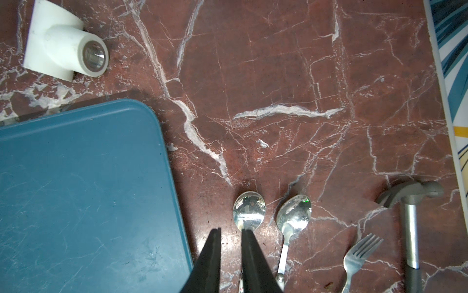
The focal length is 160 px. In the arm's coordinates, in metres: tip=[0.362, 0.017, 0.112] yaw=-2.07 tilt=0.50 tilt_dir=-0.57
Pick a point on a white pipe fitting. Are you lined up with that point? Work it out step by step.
White pipe fitting: pixel (64, 50)
Spot straight below the gripper: (231, 238)
Error right in the image ≈ -0.153 m
Error up in the image ≈ 0.132 m
Image right, in the arm's axes = (cos(yaw), sin(yaw)) = (cos(-2.07), sin(-2.07)) = (-0.479, -0.878)
Image up, in the arm's axes = (-sin(yaw), cos(yaw)) = (0.878, -0.479)
Move = error right · image right + error up · image up = -0.153 · (-0.479, -0.878) + 0.132 · (0.878, -0.479) = (0.189, 0.071) m
New position = tip + move = (0.362, 0.017) + (0.189, 0.071) = (0.551, 0.088) m
Distance to move = √(0.189² + 0.071²) = 0.202 m
Lined up (within 0.02 m)? 0.202 ≥ 0.02, so no
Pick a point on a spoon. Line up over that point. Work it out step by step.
Spoon: pixel (249, 209)
Spot straight below the gripper: (231, 238)
Error right in the image ≈ 0.021 m
Error up in the image ≈ -0.009 m, after correcting for the viewing angle (in raw pixels, the point is above the landing spot)
Image right, in the arm's axes = (cos(yaw), sin(yaw)) = (cos(-2.07), sin(-2.07)) = (-0.479, -0.878)
Image up, in the arm's axes = (-sin(yaw), cos(yaw)) = (0.878, -0.479)
Move = error right · image right + error up · image up = 0.021 · (-0.479, -0.878) + (-0.009) · (0.878, -0.479) = (-0.018, -0.014) m
New position = tip + move = (0.362, 0.017) + (-0.018, -0.014) = (0.344, 0.003) m
Distance to move = √((-0.018)² + (-0.014)²) = 0.023 m
Lined up before moving (within 0.02 m)? 0.023 ≥ 0.02, so no
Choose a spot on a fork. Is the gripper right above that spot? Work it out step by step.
Fork: pixel (356, 255)
Spot straight below the gripper: (231, 238)
Error right in the image ≈ 0.156 m
Error up in the image ≈ -0.070 m
Image right, in the arm's axes = (cos(yaw), sin(yaw)) = (cos(-2.07), sin(-2.07)) = (-0.479, -0.878)
Image up, in the arm's axes = (-sin(yaw), cos(yaw)) = (0.878, -0.479)
Move = error right · image right + error up · image up = 0.156 · (-0.479, -0.878) + (-0.070) · (0.878, -0.479) = (-0.136, -0.103) m
New position = tip + move = (0.362, 0.017) + (-0.136, -0.103) = (0.226, -0.086) m
Distance to move = √((-0.136)² + (-0.103)²) = 0.171 m
Lined up (within 0.02 m)? 0.171 ≥ 0.02, so no
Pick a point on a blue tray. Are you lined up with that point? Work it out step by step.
Blue tray: pixel (93, 233)
Spot straight below the gripper: (231, 238)
Error right in the image ≈ -0.150 m
Error up in the image ≈ -0.041 m, after correcting for the viewing angle (in raw pixels, the point is above the landing spot)
Image right, in the arm's axes = (cos(yaw), sin(yaw)) = (cos(-2.07), sin(-2.07)) = (-0.479, -0.878)
Image up, in the arm's axes = (-sin(yaw), cos(yaw)) = (0.878, -0.479)
Move = error right · image right + error up · image up = -0.150 · (-0.479, -0.878) + (-0.041) · (0.878, -0.479) = (0.036, 0.151) m
New position = tip + move = (0.362, 0.017) + (0.036, 0.151) = (0.398, 0.168) m
Distance to move = √(0.036² + 0.151²) = 0.155 m
Lined up (within 0.02 m)? 0.155 ≥ 0.02, so no
